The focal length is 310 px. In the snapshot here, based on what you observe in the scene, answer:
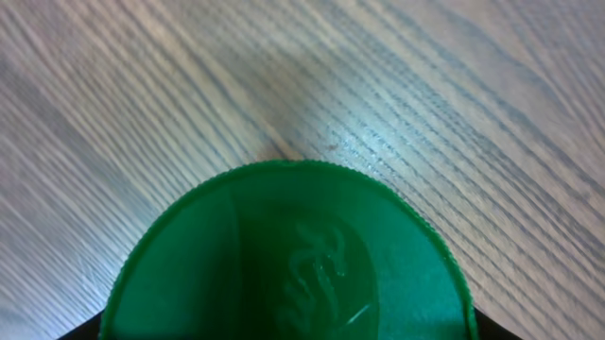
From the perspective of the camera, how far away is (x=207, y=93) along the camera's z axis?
14.8 cm

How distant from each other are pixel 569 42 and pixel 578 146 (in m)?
0.05

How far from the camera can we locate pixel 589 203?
16.2 cm

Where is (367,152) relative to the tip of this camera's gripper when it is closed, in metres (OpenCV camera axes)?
(0.034, -0.043, 0.060)

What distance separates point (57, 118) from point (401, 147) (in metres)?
0.17

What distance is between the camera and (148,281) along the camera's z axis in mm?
52

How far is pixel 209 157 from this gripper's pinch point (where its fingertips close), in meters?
0.08

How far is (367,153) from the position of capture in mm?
154

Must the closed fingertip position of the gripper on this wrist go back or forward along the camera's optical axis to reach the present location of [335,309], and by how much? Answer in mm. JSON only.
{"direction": "back", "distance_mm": 41}

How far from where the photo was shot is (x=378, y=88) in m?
0.15

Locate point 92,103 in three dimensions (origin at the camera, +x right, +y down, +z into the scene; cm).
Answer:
(-10.0, -3.2, 14.7)

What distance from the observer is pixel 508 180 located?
0.16m

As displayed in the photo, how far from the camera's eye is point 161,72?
14.6cm

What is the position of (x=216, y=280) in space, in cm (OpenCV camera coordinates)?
(-1.4, 1.9, 5.3)

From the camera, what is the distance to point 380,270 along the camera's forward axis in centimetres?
5.3

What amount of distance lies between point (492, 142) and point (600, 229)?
0.08 meters

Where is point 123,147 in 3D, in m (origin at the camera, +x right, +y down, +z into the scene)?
(-0.087, -0.010, 0.150)

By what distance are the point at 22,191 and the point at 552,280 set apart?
0.924 feet

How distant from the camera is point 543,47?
0.494ft

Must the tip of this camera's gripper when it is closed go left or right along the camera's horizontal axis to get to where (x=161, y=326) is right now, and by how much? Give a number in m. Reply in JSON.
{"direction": "left", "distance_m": 0.023}
